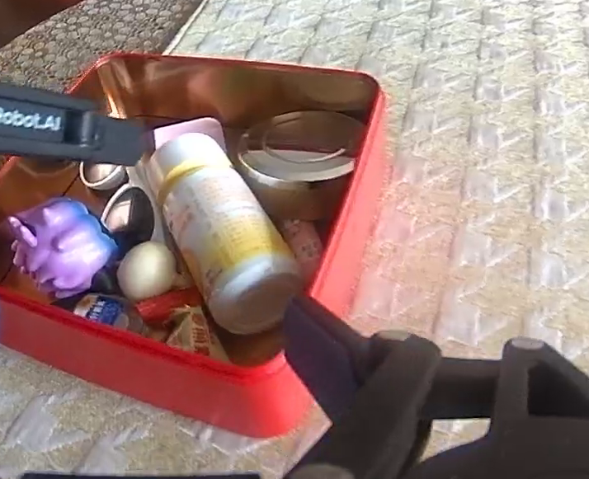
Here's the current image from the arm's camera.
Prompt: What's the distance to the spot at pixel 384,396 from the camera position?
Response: 3.2 inches

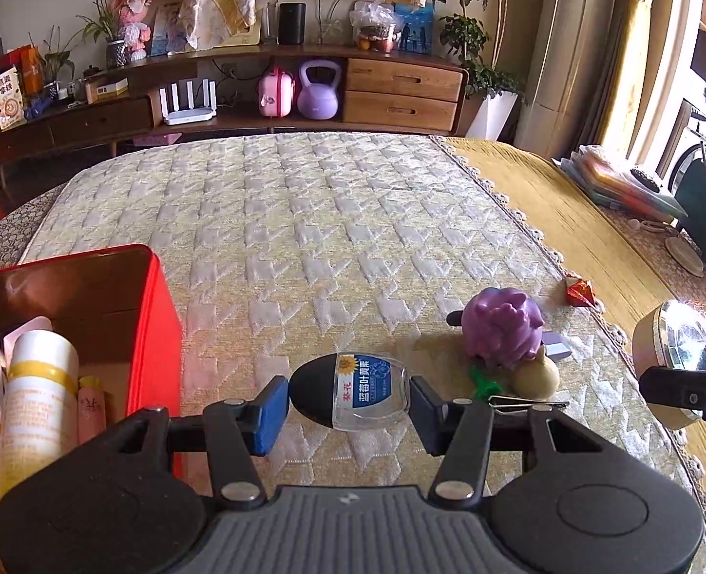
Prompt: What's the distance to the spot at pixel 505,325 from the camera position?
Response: 7.4 inches

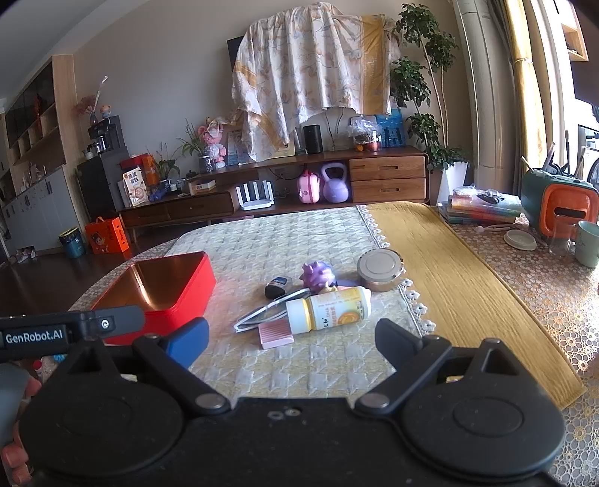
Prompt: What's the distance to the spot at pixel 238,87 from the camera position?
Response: 66.1 inches

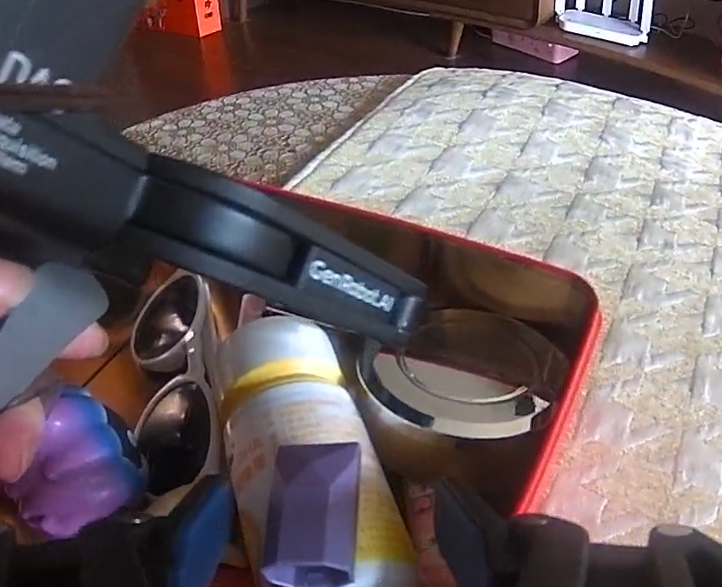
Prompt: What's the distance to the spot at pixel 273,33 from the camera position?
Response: 78.9 inches

